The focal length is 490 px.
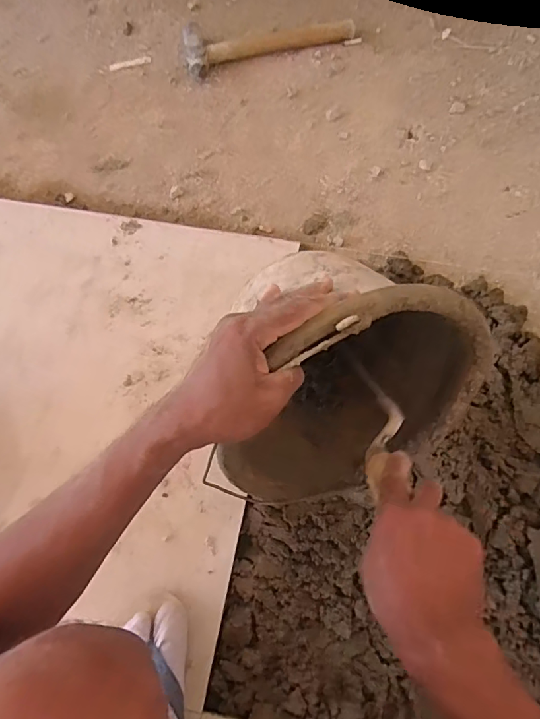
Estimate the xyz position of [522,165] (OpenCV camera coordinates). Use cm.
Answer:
(39.9, -30.6, 77.4)

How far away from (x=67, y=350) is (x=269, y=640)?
17.87 inches

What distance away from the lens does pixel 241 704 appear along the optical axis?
544 millimetres

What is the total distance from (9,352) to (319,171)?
545mm

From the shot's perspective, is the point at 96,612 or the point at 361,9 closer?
the point at 96,612

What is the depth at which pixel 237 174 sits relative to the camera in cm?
80.3

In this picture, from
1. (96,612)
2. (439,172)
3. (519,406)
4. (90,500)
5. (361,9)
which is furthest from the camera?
(361,9)

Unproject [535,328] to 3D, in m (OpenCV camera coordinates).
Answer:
(0.374, -0.044, 0.692)

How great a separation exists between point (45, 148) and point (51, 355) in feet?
1.314

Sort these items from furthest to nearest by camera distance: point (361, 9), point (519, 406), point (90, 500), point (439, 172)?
point (361, 9) → point (439, 172) → point (519, 406) → point (90, 500)

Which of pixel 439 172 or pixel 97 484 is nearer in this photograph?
pixel 97 484

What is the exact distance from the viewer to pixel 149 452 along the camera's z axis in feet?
1.072

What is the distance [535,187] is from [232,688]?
812 millimetres

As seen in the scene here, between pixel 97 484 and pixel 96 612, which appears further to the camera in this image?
pixel 96 612

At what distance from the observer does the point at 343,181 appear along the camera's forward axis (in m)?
0.786

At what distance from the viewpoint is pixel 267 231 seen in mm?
764

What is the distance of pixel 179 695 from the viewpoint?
0.515m

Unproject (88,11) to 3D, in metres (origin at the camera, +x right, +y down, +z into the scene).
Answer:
(-0.345, -0.663, 0.933)

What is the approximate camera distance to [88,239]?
0.730 meters

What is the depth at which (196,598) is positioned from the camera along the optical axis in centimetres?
56.9

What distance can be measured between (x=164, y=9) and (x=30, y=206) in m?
0.484

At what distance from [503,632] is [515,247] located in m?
0.522

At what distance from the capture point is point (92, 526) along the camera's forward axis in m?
0.323
